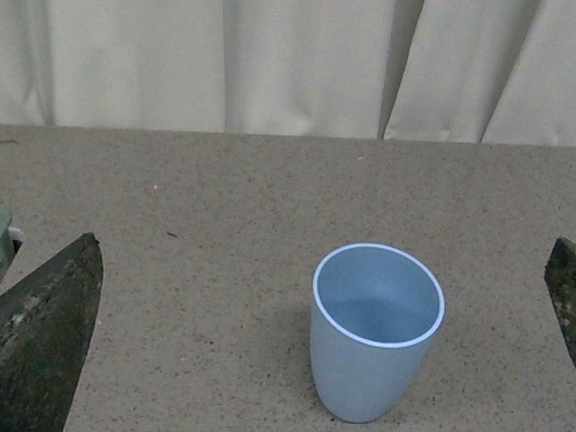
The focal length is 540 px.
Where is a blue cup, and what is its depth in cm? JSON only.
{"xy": [377, 311], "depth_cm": 37.4}
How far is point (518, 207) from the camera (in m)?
0.570
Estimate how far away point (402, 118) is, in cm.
64.7
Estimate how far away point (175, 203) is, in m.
0.543
